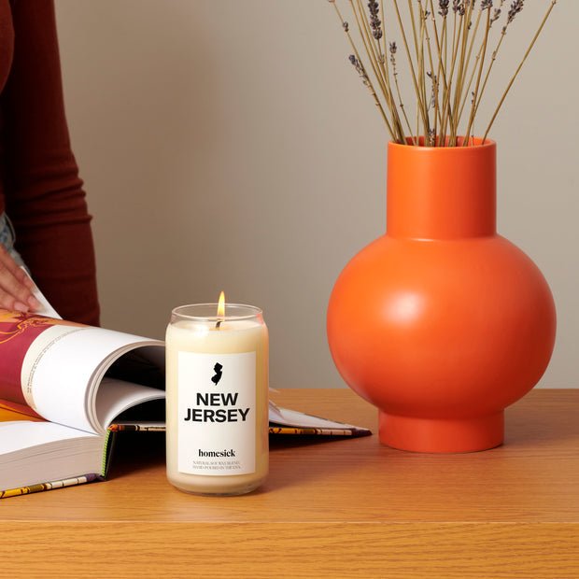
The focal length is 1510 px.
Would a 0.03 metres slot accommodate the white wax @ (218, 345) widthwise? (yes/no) no
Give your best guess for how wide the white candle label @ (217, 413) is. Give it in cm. 5.5 centimetres
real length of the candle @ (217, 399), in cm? 14.7 centimetres
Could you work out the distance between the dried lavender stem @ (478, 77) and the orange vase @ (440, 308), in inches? 7.1 inches
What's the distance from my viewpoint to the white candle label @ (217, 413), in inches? 43.0 inches
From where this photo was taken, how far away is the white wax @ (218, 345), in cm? 108.5 centimetres
